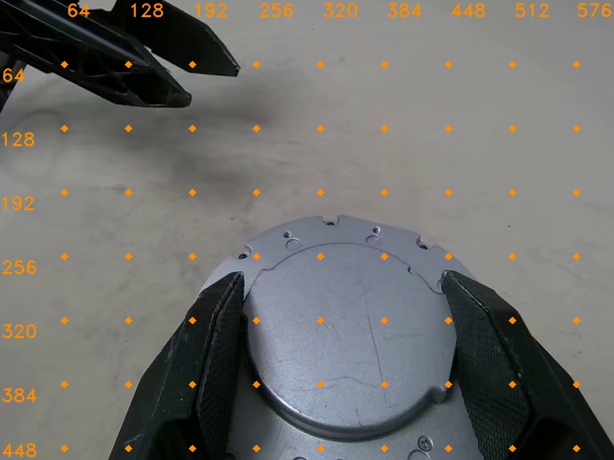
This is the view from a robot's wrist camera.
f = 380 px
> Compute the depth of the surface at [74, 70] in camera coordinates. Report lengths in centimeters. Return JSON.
{"answer_cm": 14}
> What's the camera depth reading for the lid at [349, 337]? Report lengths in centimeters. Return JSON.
{"answer_cm": 9}
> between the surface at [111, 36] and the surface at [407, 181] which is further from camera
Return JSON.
{"answer": "surface at [407, 181]"}
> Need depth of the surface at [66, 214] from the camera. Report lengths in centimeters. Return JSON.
{"answer_cm": 17}
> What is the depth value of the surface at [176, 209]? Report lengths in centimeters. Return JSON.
{"answer_cm": 17}
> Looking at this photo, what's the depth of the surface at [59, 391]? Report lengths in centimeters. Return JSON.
{"answer_cm": 12}
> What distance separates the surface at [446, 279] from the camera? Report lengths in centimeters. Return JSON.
{"answer_cm": 10}
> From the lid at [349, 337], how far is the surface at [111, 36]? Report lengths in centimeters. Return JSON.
{"answer_cm": 13}
